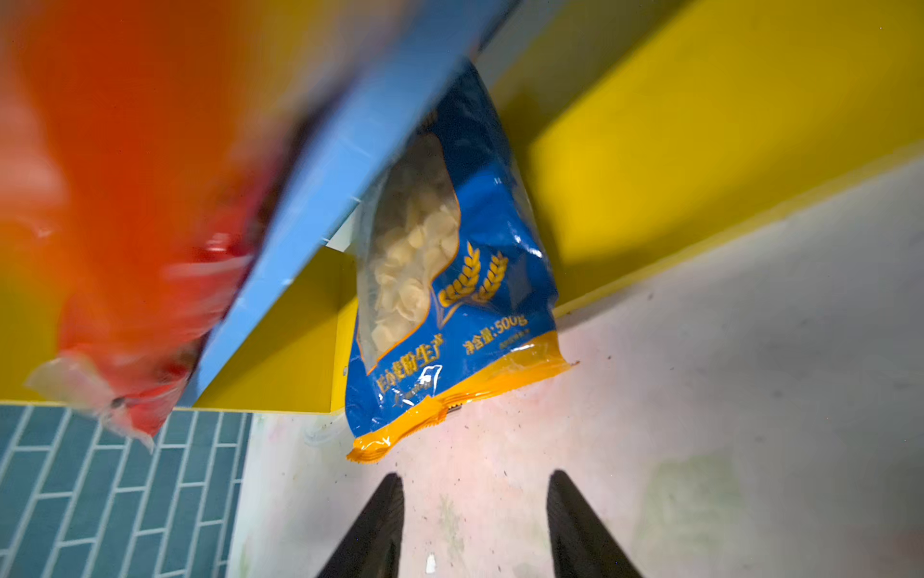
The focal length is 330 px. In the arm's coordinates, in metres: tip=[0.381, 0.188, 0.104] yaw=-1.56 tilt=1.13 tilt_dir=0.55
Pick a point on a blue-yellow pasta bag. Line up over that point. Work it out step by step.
Blue-yellow pasta bag: pixel (457, 338)
Where the gripper would land: (612, 475)
Offset right in the image ≈ -0.032 m
Offset up in the image ≈ 0.055 m
Image right, in the arm's axes = (cos(yaw), sin(yaw)) = (cos(-1.56), sin(-1.56)) = (0.011, -1.000)
Image up, in the arm's axes = (-sin(yaw), cos(yaw)) = (1.000, 0.011)
Move = offset right * image right + offset up * image up = -0.032 * (0.011, -1.000) + 0.055 * (1.000, 0.011) = (0.055, 0.033) m
New position = tip + move = (0.381, 0.188) + (0.055, 0.033) = (0.436, 0.221) m
Distance to move = sqrt(0.055^2 + 0.033^2) = 0.064 m
Lined up before the move (within 0.02 m)? 0.064 >= 0.02, so no
